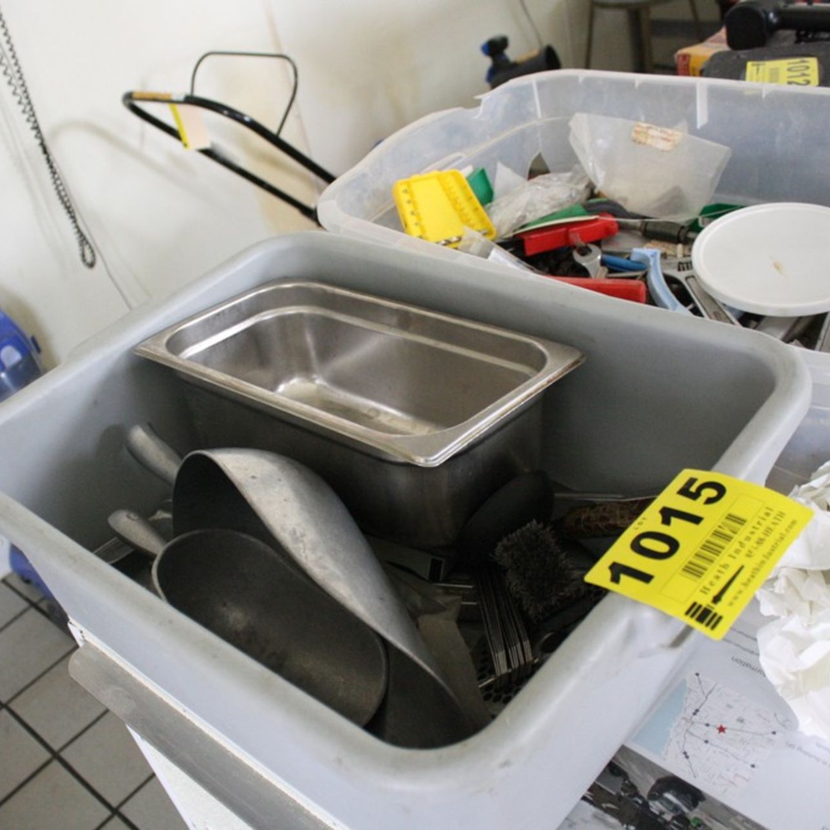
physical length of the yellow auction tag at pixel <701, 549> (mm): 135
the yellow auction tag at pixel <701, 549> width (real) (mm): 91
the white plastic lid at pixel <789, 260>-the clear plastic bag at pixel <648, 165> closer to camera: white plastic lid
